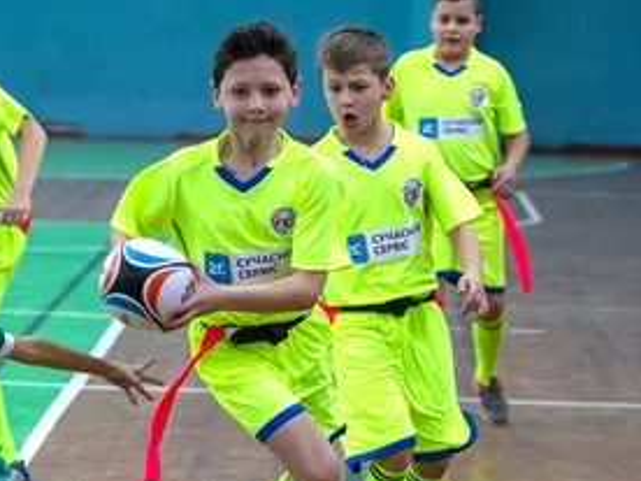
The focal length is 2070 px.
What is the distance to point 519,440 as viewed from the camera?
9.60 m

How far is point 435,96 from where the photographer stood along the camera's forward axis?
9953 millimetres

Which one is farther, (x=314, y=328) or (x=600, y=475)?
(x=600, y=475)

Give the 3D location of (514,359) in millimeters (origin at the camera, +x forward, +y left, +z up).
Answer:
(11770, -1097, -671)

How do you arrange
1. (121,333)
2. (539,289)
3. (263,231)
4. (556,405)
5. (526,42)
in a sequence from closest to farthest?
1. (263,231)
2. (556,405)
3. (121,333)
4. (539,289)
5. (526,42)

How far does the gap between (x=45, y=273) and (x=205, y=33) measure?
11.8 metres

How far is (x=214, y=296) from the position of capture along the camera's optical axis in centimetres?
594

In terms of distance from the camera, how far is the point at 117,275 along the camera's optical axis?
5913 mm

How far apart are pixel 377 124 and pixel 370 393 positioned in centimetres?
97

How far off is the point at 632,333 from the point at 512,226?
4263 millimetres

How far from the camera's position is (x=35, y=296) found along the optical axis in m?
13.7

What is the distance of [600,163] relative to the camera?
25211 millimetres

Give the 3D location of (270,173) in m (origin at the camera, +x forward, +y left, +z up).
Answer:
(6.34, 0.15, 0.21)

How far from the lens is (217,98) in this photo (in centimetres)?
628

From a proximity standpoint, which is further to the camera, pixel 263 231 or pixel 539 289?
pixel 539 289

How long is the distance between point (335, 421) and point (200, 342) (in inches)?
21.4

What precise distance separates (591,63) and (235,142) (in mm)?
20216

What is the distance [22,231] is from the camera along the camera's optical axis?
840 cm

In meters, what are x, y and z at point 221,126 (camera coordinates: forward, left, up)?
(26.58, 1.27, 1.46)

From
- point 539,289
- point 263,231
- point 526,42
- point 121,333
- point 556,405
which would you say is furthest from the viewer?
point 526,42

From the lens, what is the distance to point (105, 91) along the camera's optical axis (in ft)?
86.7

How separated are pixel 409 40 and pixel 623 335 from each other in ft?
44.9

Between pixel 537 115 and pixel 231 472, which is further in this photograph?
pixel 537 115
